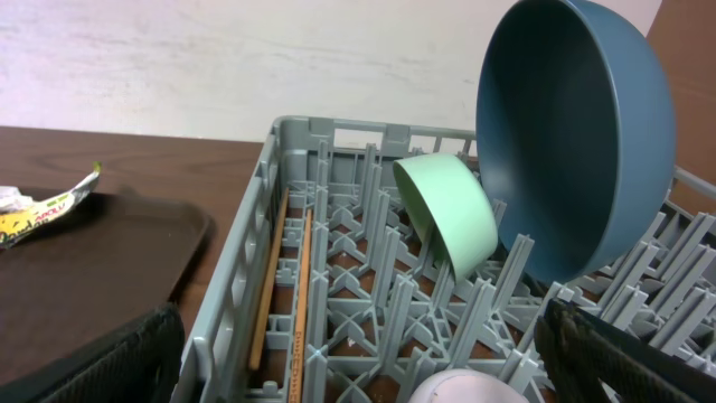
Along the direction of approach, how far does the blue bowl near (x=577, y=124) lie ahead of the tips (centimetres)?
19.7 centimetres.
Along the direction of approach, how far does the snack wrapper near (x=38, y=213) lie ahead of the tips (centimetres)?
23.6 centimetres.
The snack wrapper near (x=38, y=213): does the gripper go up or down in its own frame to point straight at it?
Down.
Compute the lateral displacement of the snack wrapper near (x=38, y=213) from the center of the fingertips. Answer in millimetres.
Left 307 millimetres.
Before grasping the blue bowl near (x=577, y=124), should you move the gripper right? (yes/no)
Yes.
